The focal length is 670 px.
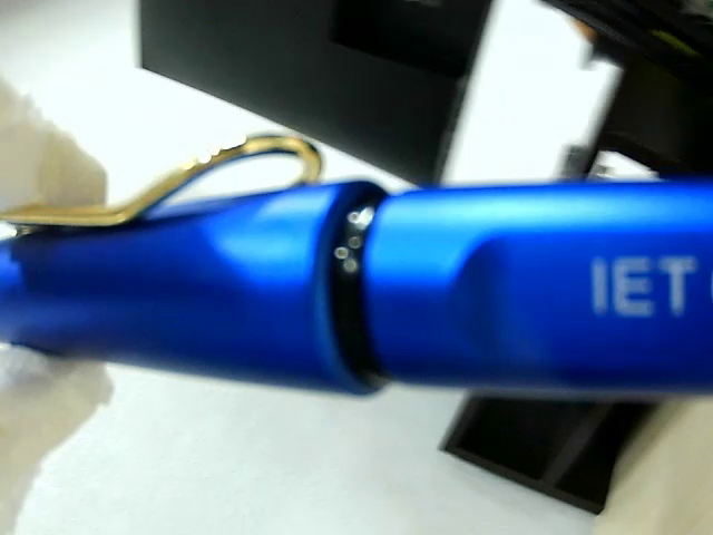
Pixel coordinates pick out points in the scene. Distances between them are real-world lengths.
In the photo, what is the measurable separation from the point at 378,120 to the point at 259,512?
1.033 ft

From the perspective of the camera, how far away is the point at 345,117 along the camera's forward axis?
542 mm

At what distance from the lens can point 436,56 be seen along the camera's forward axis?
460 mm

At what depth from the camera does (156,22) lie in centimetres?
62.2

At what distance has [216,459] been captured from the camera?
434 millimetres

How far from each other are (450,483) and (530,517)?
6.1cm

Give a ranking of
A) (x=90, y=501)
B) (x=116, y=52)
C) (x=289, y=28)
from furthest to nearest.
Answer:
1. (x=116, y=52)
2. (x=289, y=28)
3. (x=90, y=501)

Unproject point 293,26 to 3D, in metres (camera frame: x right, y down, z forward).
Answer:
(-0.079, -0.215, 0.515)

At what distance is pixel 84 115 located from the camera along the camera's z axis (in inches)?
26.28

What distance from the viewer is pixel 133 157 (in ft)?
2.037

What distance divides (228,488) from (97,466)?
0.344 feet

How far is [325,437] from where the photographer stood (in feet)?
1.461

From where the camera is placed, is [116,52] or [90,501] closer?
[90,501]

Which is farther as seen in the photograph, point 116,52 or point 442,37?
point 116,52

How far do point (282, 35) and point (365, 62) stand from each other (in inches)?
3.51

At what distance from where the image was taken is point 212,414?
0.453 m

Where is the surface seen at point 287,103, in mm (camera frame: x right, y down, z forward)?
(-89, -160, 572)
